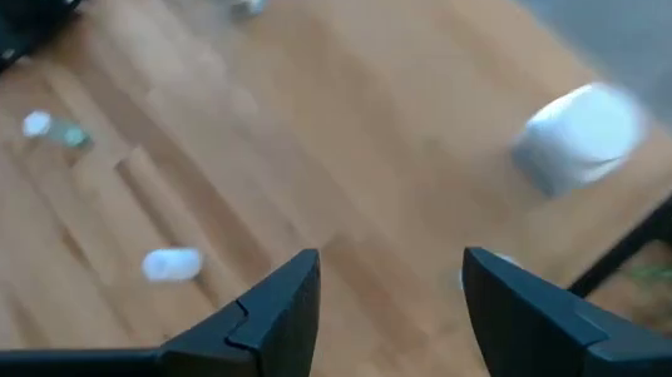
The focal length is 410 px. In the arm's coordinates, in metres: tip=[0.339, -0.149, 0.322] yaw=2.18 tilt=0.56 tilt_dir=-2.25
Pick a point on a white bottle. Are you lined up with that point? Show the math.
White bottle: at (582, 137)
Where the gripper would land: (419, 266)
Gap right in the picture ≈ 0.086 m
Gap up in the picture ≈ 0.064 m
Picture right, in the arm's axes = (cos(yaw), sin(yaw)) = (cos(2.18), sin(2.18)) = (-0.572, 0.820)
Picture up, in the arm's axes = (-sin(yaw), cos(yaw)) = (-0.820, -0.572)
Move = gap right × picture right + gap up × picture up = 0.086 × (-0.572, 0.820) + 0.064 × (-0.820, -0.572) = (-0.102, 0.034) m
New position = tip + move = (0.339, -0.149) + (-0.102, 0.034) = (0.237, -0.115) m
Length of the move = √((-0.102)² + 0.034²) = 0.108 m
Lined up (within 0.02 m)? 0.108 ≥ 0.02, so no
